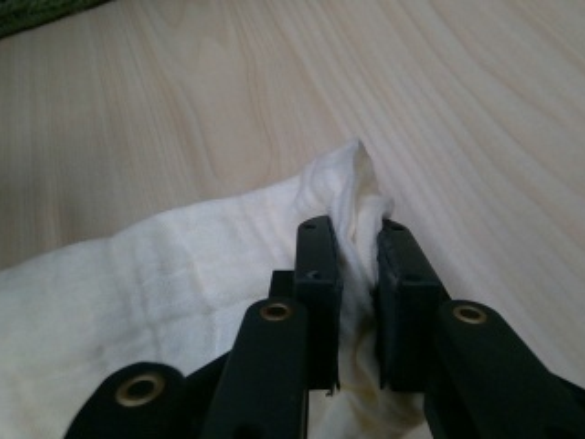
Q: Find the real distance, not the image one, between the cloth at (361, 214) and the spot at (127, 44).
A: Around 20.2 cm.
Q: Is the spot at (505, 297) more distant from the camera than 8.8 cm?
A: Yes.
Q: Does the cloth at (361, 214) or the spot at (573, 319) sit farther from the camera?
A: The spot at (573, 319).
